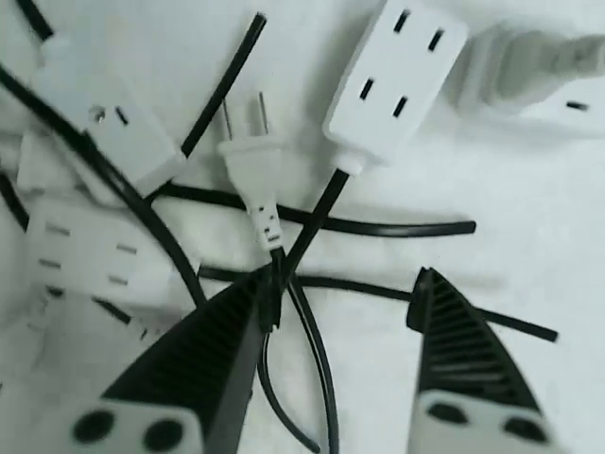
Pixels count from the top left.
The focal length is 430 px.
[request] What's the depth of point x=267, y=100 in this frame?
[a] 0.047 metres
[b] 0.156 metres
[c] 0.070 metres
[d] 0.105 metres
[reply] b
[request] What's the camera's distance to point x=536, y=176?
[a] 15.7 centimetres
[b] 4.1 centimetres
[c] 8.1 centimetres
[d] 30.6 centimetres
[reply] a
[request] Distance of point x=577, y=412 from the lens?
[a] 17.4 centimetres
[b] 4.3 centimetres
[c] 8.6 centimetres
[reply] a
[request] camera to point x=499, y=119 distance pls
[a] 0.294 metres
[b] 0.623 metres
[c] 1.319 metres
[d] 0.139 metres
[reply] d
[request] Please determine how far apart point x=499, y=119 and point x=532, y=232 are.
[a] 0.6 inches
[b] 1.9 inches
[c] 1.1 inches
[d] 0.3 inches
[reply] b
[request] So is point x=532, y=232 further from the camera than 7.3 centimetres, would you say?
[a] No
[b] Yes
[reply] b
